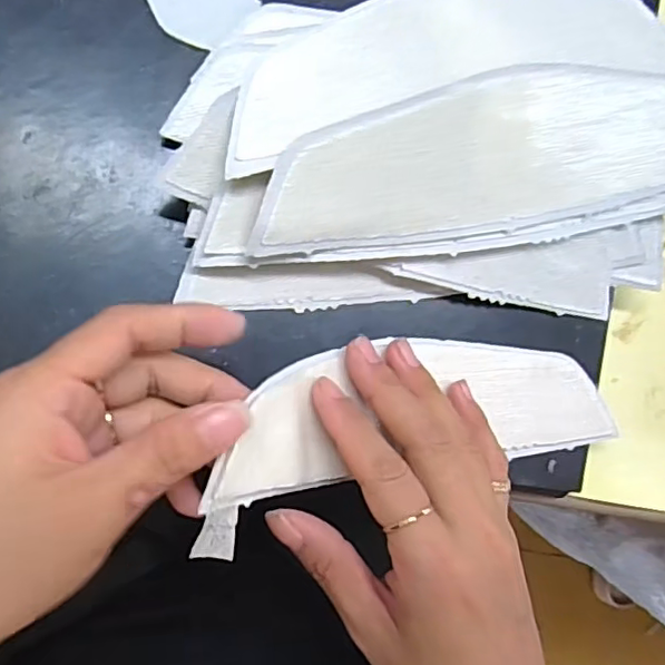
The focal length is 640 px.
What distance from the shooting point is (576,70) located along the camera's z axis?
0.869 ft

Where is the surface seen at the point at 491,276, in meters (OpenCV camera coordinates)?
(0.065, -0.022, 0.285)

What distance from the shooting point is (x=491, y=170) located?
0.259m

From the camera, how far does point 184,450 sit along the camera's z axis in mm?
195

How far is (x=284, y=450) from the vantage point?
236mm

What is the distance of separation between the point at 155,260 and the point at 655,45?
0.221m

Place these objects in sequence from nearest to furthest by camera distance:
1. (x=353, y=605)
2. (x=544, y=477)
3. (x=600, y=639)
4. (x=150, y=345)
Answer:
(x=150, y=345) → (x=353, y=605) → (x=544, y=477) → (x=600, y=639)

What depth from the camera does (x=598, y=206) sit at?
283mm

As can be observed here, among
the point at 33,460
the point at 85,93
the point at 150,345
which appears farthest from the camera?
the point at 85,93

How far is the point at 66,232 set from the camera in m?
0.259

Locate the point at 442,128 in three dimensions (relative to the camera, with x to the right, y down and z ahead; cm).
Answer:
(3.8, -7.2, 24.6)

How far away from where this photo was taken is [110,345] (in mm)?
195

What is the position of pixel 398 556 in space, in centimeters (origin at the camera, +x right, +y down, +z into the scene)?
(2.2, 8.0, 22.6)

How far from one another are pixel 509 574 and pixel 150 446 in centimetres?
13.8

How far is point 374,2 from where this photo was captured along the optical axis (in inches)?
10.17

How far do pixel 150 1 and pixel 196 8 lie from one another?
19 mm

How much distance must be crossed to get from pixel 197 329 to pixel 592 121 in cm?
17.6

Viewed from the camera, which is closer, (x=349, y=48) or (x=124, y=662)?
(x=349, y=48)

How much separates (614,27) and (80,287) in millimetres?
240

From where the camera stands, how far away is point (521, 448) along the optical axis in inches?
11.58

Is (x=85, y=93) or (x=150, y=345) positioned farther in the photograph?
(x=85, y=93)

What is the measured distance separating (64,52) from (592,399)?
27.0 cm

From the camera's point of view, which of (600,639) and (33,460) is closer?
(33,460)
